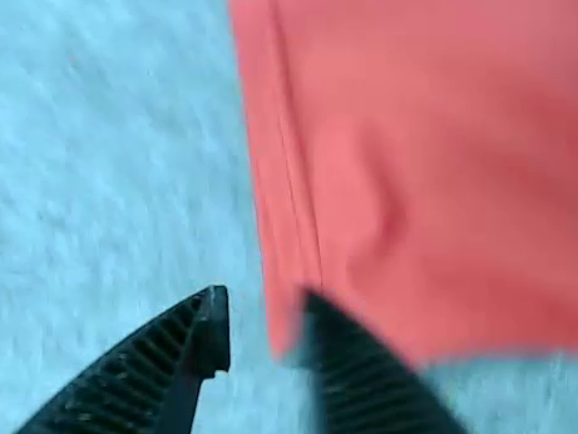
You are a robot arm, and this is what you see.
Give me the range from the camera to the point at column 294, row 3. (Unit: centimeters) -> About 22.0 centimetres.
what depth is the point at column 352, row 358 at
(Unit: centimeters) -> 10.5 centimetres, roughly.
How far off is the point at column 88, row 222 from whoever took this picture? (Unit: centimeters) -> It's 24.3 centimetres away.
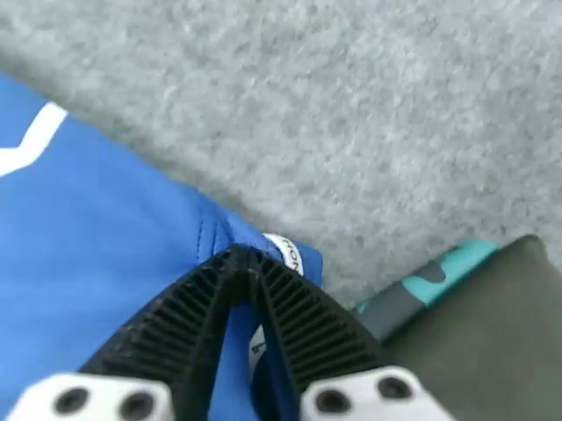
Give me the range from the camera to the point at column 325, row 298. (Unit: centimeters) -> About 10.5 centimetres.
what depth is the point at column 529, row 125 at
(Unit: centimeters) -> 12.8 centimetres, roughly.
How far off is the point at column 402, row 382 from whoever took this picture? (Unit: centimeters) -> It's 7.7 centimetres away.
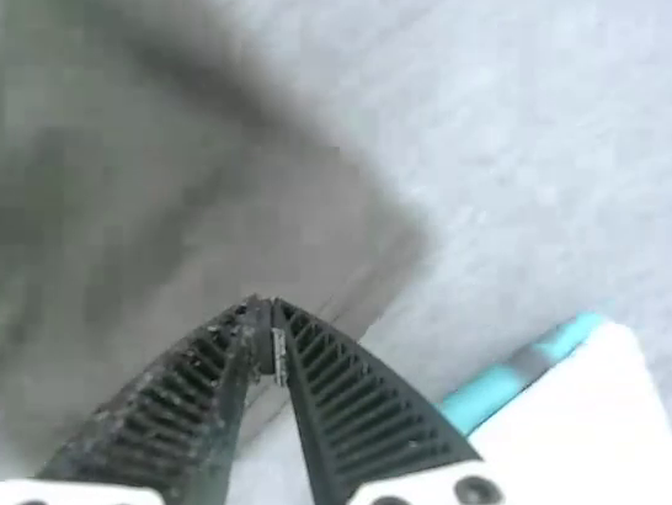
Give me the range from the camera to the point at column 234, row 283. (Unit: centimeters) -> About 22.3 centimetres.
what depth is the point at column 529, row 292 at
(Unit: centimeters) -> 26.7 centimetres, roughly.
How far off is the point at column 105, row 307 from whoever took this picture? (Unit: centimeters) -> It's 20.9 centimetres away.
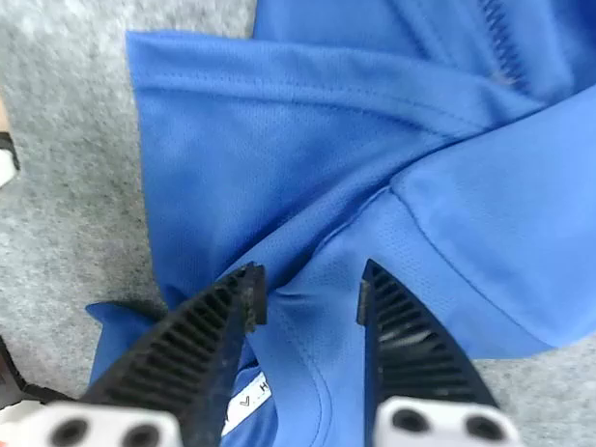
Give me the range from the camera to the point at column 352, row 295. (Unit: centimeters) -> About 16.6 centimetres.
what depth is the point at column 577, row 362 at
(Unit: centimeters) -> 20.5 centimetres, roughly.
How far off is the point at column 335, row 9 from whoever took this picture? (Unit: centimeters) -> It's 13.3 centimetres away.
